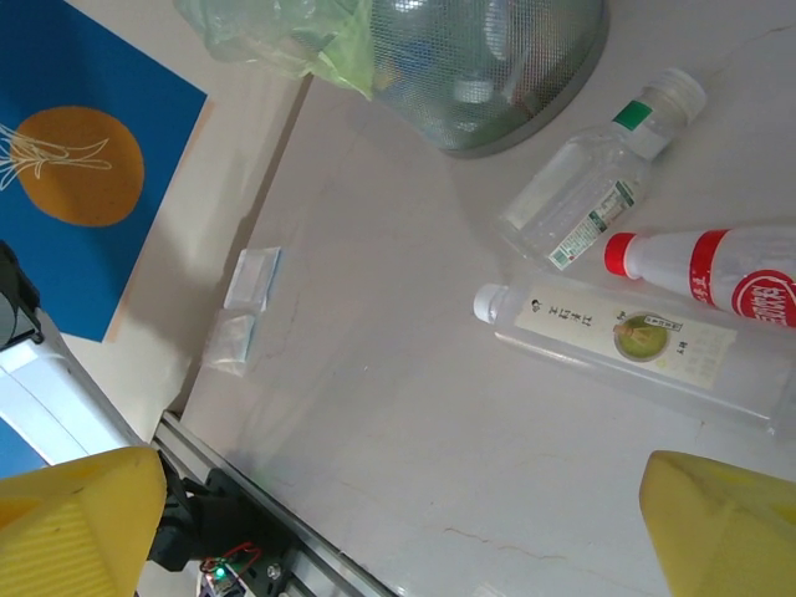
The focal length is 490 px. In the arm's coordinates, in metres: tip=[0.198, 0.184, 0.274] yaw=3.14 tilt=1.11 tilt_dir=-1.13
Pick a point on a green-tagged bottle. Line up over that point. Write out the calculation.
Green-tagged bottle: at (596, 187)
Spot straight below the gripper: (707, 524)
Offset right in the picture ≈ -0.005 m
Offset up in the picture ≈ 0.212 m
Picture right, in the arm's axes = (cos(yaw), sin(yaw)) = (cos(3.14), sin(3.14)) = (-1.000, 0.002)
Picture up, in the arm's axes = (-sin(yaw), cos(yaw)) = (-0.002, -1.000)
Move = offset right × picture right + offset up × picture up = -0.005 × (-1.000, 0.002) + 0.212 × (-0.002, -1.000) = (0.005, -0.212) m
Target = tip + move = (0.198, 0.184) + (0.005, -0.212) = (0.203, -0.028) m
Distance to move = √(0.005² + (-0.212)²) = 0.212 m
Lined up before the move (within 0.02 m)? 0.212 ≥ 0.02, so no
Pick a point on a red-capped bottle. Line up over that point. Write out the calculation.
Red-capped bottle: at (715, 268)
Spot straight below the gripper: (707, 524)
Offset right in the picture ≈ 0.046 m
Offset up in the picture ≈ 0.127 m
Picture right, in the arm's axes = (cos(yaw), sin(yaw)) = (cos(3.14), sin(3.14)) = (-1.000, 0.002)
Picture up, in the arm's axes = (-sin(yaw), cos(yaw)) = (-0.002, -1.000)
Move = offset right × picture right + offset up × picture up = 0.046 × (-1.000, 0.002) + 0.127 × (-0.002, -1.000) = (-0.046, -0.127) m
Target = tip + move = (0.198, 0.184) + (-0.046, -0.127) = (0.152, 0.057) m
Distance to move = √((-0.046)² + (-0.127)²) = 0.135 m
Lined up before the move (within 0.02 m)? 0.135 ≥ 0.02, so no
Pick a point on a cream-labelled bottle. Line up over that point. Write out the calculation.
Cream-labelled bottle: at (623, 341)
Spot straight below the gripper: (707, 524)
Offset right in the picture ≈ -0.007 m
Offset up in the picture ≈ 0.094 m
Picture right, in the arm's axes = (cos(yaw), sin(yaw)) = (cos(3.14), sin(3.14)) = (-1.000, 0.002)
Picture up, in the arm's axes = (-sin(yaw), cos(yaw)) = (-0.002, -1.000)
Move = offset right × picture right + offset up × picture up = -0.007 × (-1.000, 0.002) + 0.094 × (-0.002, -1.000) = (0.007, -0.094) m
Target = tip + move = (0.198, 0.184) + (0.007, -0.094) = (0.205, 0.090) m
Distance to move = √(0.007² + (-0.094)²) = 0.094 m
Lined up before the move (within 0.02 m)? 0.094 ≥ 0.02, so no
